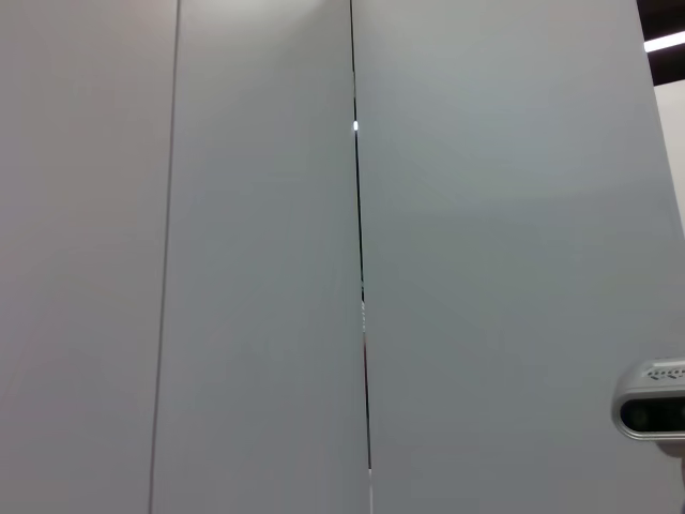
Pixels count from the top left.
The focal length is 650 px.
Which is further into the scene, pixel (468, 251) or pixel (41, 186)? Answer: pixel (468, 251)
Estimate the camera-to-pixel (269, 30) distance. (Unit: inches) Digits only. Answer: 29.5
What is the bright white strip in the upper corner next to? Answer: It is next to the top right edge of the pale panels, against a dark area.
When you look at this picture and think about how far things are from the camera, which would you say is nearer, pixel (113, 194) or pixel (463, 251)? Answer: pixel (113, 194)
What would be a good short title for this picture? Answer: Pale panels with narrow gaps
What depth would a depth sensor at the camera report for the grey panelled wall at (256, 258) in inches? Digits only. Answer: 25.8
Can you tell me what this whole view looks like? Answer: Tall, smooth, pale grey panels fill nearly the whole view, with thin seams running between them. A rounded silvery device with a dark glossy front pokes in at the lower right. A bright strip of light shows against a dark area in the top right corner.
